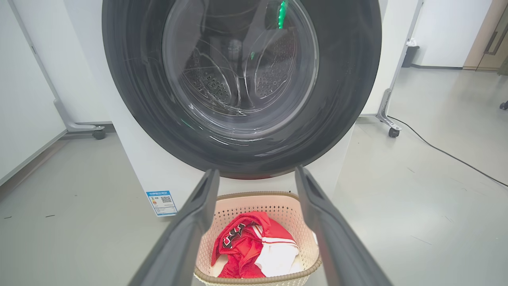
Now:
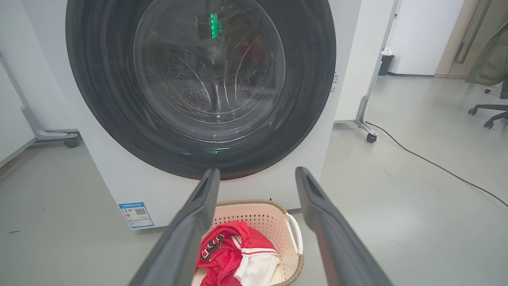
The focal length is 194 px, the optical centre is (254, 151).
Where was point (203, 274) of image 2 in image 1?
[225, 260]
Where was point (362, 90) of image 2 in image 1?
[385, 83]
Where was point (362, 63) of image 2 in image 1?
[386, 55]
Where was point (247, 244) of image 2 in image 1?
[267, 233]
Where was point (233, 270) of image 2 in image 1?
[254, 258]
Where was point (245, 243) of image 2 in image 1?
[265, 232]
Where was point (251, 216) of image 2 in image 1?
[271, 207]
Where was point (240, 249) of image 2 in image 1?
[261, 238]
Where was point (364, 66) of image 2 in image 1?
[388, 57]
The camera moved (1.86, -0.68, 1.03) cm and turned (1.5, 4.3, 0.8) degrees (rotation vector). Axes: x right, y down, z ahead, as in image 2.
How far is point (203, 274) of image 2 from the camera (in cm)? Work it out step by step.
Match in image 1: (225, 260)
Lens distortion: small
Without the rotation = (225, 260) rotated by (-1.5, -4.3, -0.8) degrees = (211, 269)
Disparity in x = 211 − 203 = 8 px, too small to triangulate
Depth by eye ≈ 48.7 cm
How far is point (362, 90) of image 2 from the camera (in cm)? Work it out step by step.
Match in image 1: (385, 83)
Lens distortion: small
Without the rotation = (385, 83) rotated by (-1.5, -4.3, -0.8) degrees = (363, 90)
Disparity in x = 363 − 362 = 1 px, too small to triangulate
Depth by eye ≈ 114.4 cm
